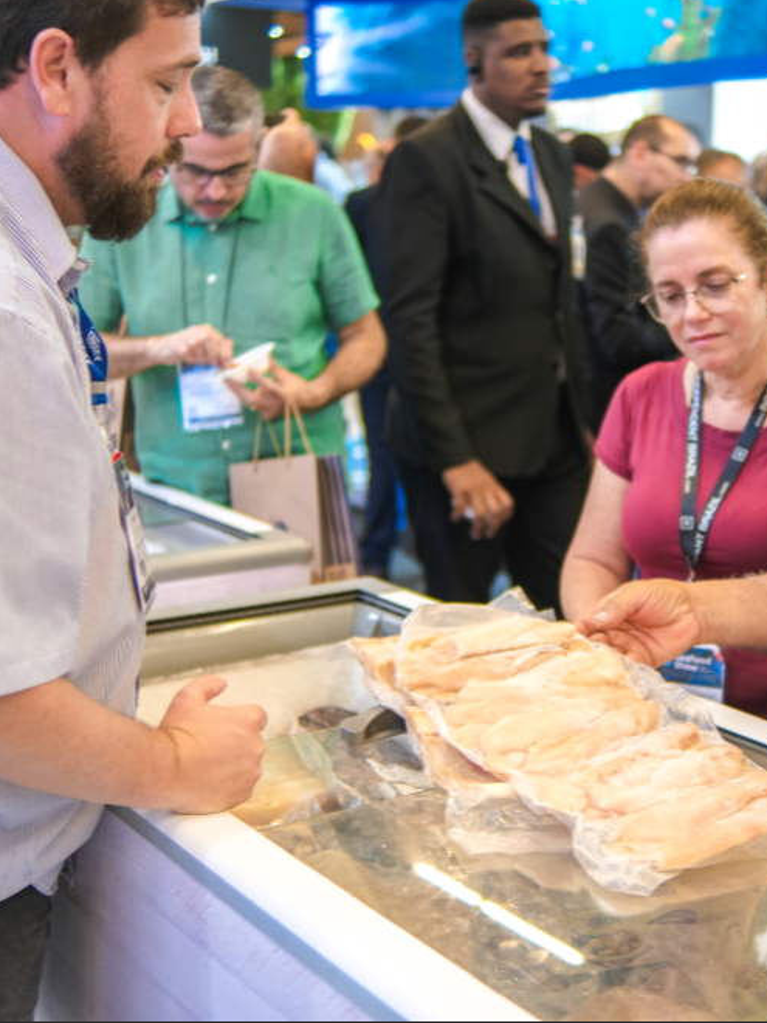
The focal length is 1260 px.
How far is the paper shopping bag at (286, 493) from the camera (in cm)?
280.5
